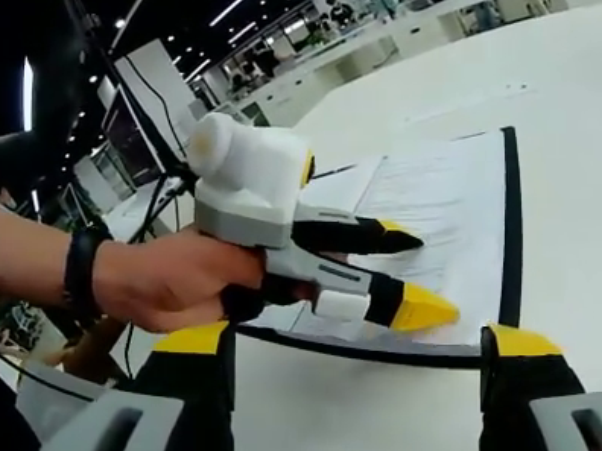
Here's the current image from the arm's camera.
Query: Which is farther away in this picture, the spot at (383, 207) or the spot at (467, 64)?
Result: the spot at (467, 64)
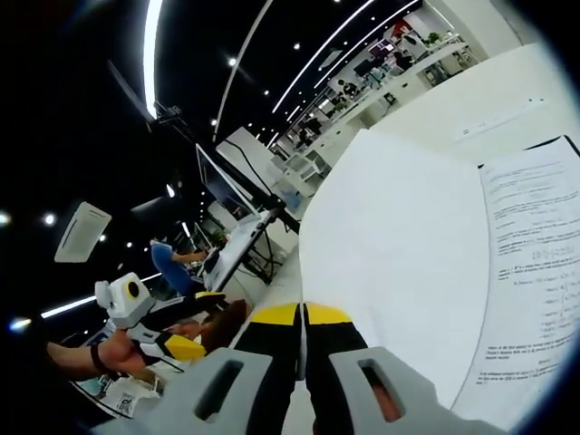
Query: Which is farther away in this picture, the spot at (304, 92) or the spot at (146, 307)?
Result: the spot at (304, 92)
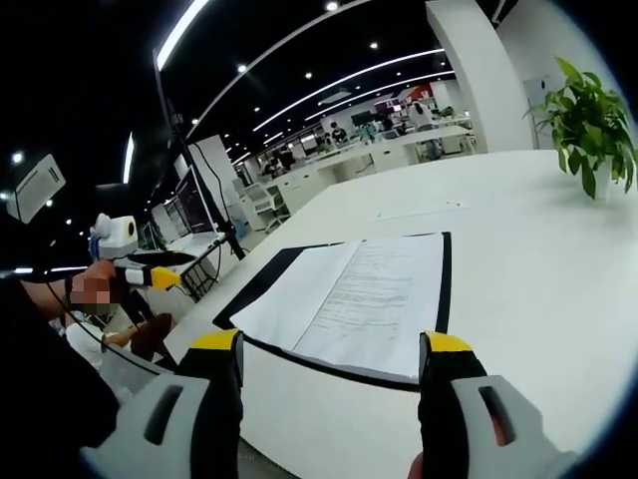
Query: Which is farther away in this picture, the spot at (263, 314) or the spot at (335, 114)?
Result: the spot at (335, 114)
